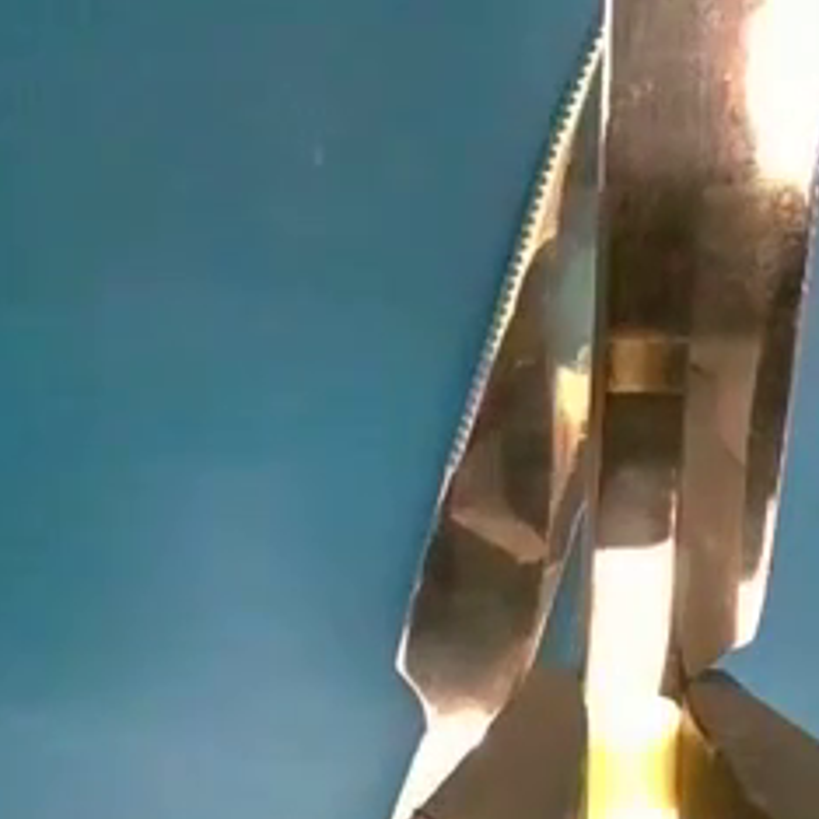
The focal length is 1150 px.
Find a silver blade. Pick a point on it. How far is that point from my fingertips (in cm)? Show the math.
Where the fingertips would meet: at (651, 730), depth ≈ 10.9 cm
Silver blade: at (708, 22), depth ≈ 8.6 cm
Ahead = object depth - fingertip depth = 8.6 - 10.9 = -2.3 cm
Right of the fingertips ≈ 0.2 cm
Down from the fingertips ≈ -5.7 cm
Total distance = √(ahead² + right² + down²) = √((-2.3)² + 0.2² + (-5.7)²) = 6.1 cm
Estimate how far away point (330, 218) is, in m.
0.129
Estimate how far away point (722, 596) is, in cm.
10.0
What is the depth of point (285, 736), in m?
0.142
